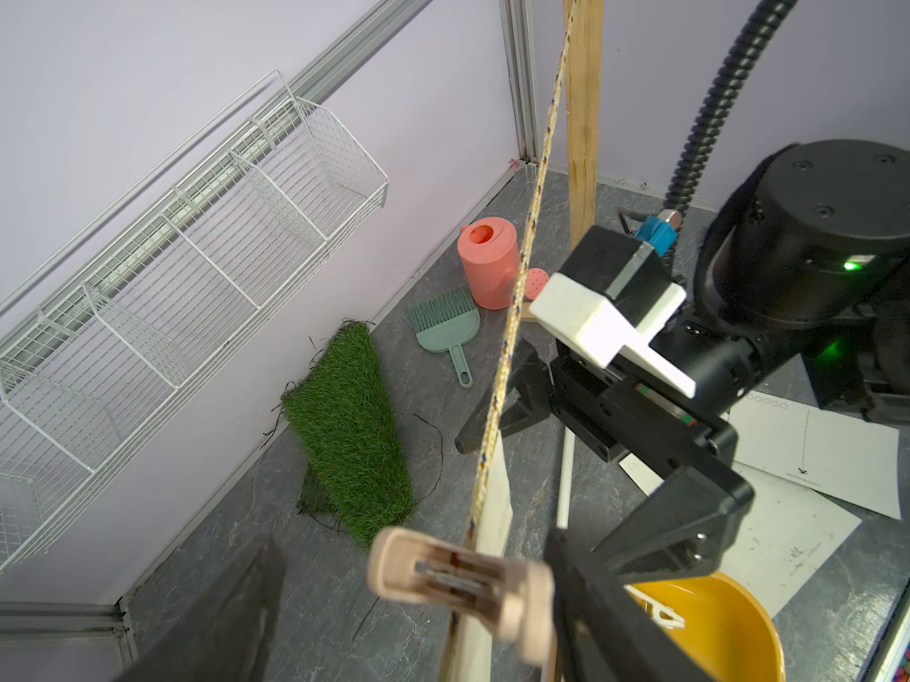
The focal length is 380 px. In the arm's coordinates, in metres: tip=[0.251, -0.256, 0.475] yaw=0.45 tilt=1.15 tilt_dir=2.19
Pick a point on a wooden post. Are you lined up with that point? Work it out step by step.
Wooden post: pixel (583, 65)
Spot straight below the gripper: (404, 552)
Offset right in the image: about 0.132 m
Offset up in the image: about 0.338 m
Image right, in the arm's axes = (cos(yaw), sin(yaw)) = (cos(0.45), sin(0.45)) = (0.900, 0.435)
Image up, in the arm's axes = (-sin(yaw), cos(yaw)) = (-0.435, 0.900)
Move = offset right * image right + offset up * image up = 0.132 * (0.900, 0.435) + 0.338 * (-0.435, 0.900) = (-0.028, 0.362) m
Target = tip + move = (0.251, -0.256) + (-0.028, 0.362) = (0.223, 0.106) m
Distance to move = sqrt((-0.028)^2 + 0.362^2) = 0.363 m
Lined up (within 0.02 m)? 0.363 >= 0.02, so no
